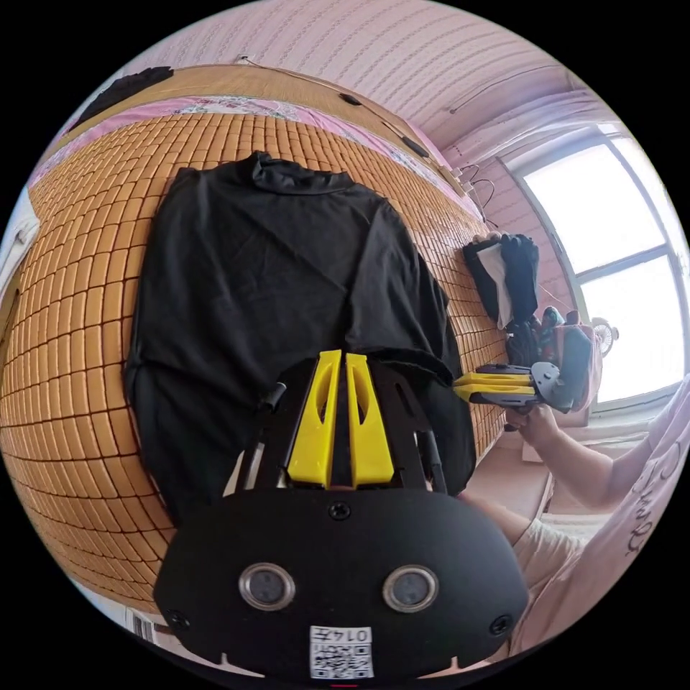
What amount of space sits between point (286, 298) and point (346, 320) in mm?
78

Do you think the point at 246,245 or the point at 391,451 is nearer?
the point at 391,451

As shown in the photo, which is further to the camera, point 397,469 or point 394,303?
point 394,303

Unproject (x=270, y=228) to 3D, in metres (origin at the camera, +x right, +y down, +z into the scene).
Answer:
(-0.095, -0.153, 0.211)

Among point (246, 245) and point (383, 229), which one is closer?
point (246, 245)

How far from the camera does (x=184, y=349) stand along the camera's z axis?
142 mm

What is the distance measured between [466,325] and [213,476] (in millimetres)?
511

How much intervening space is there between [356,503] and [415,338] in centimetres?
27.6

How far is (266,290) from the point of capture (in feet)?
0.66

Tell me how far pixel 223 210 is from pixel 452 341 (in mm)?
410

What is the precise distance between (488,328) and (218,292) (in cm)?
62.0

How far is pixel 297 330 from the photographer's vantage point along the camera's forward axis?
21.2cm

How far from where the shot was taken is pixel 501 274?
1.460 ft

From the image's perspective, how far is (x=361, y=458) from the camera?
66 millimetres

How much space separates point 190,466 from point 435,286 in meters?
0.42

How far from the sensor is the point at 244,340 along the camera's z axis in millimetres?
176

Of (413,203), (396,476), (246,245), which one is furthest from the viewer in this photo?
(413,203)

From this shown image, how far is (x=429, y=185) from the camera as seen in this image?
535mm

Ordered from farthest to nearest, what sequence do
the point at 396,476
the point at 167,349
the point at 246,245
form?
the point at 246,245 > the point at 167,349 > the point at 396,476

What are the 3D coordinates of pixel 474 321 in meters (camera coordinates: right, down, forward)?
(0.316, -0.076, 0.444)

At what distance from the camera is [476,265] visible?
47.7 cm

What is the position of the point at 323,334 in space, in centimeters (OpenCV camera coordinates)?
(-2.7, -2.0, 22.8)

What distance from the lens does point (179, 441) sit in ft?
0.40
